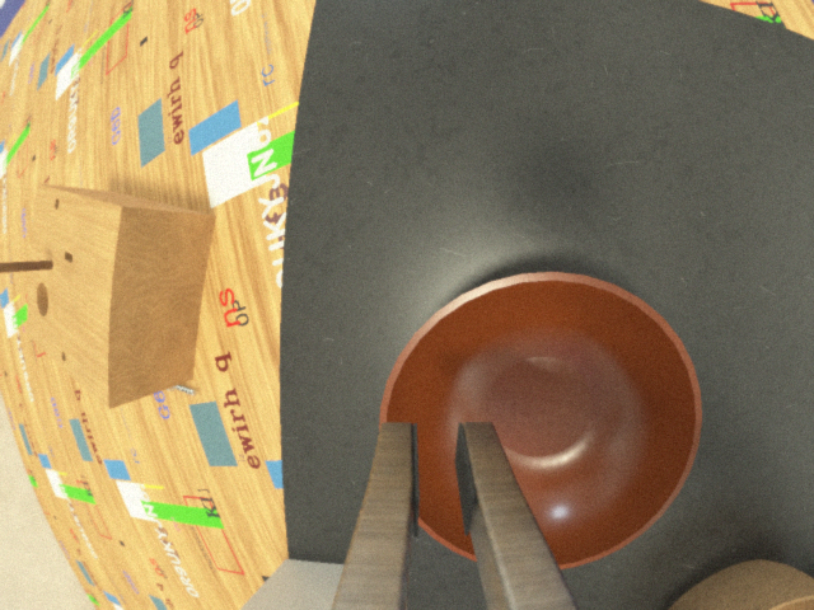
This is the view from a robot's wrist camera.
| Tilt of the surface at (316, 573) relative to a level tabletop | 90 deg |
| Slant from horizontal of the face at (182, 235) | 90 deg |
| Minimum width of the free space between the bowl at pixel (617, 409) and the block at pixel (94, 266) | 5.8 in |
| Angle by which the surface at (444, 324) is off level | 72 deg |
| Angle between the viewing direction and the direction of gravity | 17 deg |
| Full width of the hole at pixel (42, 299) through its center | 0.9 in |
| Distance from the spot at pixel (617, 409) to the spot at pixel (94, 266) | 11.0 in |
